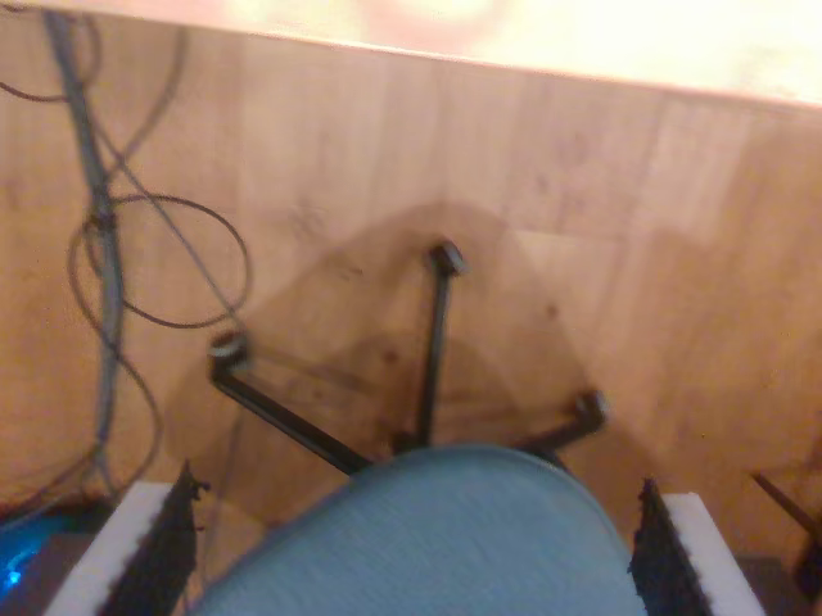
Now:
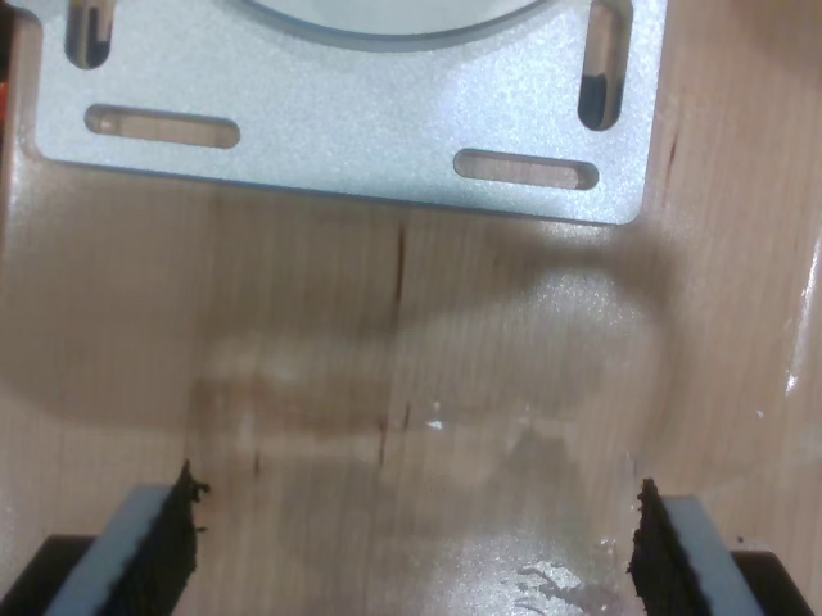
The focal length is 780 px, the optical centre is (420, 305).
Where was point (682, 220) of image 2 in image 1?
out of view
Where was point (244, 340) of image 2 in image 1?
out of view
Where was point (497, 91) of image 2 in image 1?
out of view
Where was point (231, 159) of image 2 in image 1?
out of view
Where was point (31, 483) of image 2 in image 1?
out of view
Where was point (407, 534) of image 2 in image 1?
out of view
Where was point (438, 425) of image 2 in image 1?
out of view
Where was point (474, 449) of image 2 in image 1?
out of view
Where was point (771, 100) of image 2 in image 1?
out of view
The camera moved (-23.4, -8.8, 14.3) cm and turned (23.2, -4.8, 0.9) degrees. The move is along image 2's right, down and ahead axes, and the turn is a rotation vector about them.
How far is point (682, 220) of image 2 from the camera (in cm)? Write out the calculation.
Match in image 1: out of view, so can't triangulate
Estimated depth: about 17.8 cm
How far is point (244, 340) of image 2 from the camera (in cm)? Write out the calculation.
Match in image 1: out of view, so can't triangulate
Estimated depth: about 17.5 cm
